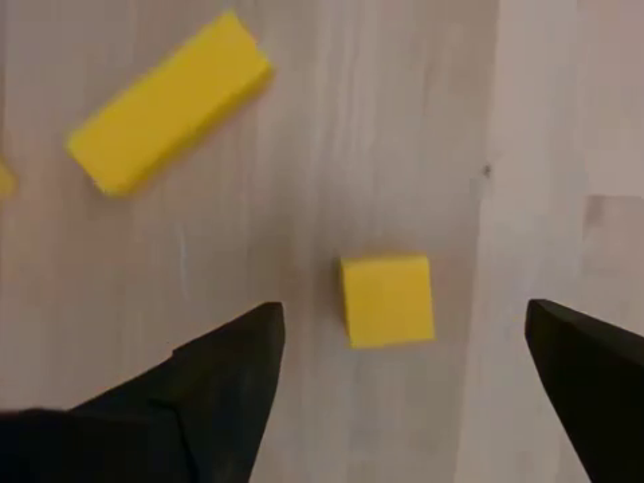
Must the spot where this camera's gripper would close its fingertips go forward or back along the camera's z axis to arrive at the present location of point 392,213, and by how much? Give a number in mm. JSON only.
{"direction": "forward", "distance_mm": 61}

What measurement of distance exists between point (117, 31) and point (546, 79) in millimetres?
164

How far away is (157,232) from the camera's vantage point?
0.17m

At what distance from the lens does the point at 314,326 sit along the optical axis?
0.17 metres

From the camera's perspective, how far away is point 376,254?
0.17m

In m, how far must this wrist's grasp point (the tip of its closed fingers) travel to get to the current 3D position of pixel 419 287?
0.04

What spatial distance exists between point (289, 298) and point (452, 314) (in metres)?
0.07

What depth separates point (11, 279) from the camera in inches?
6.66

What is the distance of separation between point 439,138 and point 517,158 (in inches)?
1.30

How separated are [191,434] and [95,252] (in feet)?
0.41

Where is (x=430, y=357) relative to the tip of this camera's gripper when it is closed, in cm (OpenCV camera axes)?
(2.3, 2.8, 6.5)

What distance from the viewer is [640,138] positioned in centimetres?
16.8

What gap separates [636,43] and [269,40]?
0.487 feet

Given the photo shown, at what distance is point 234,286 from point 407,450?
97 mm

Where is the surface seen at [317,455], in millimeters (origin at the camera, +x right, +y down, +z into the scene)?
(-2, 86, 175)

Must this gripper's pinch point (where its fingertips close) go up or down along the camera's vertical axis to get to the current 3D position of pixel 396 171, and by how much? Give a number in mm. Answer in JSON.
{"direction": "up", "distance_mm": 46}

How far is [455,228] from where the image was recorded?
16.9 centimetres

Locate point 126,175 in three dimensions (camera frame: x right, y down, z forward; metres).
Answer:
(-0.066, -0.023, 0.154)

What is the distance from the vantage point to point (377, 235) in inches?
6.66

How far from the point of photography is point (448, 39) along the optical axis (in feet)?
0.54

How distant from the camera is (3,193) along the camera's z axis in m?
0.17

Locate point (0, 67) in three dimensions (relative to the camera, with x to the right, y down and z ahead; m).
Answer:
(-0.113, -0.061, 0.164)
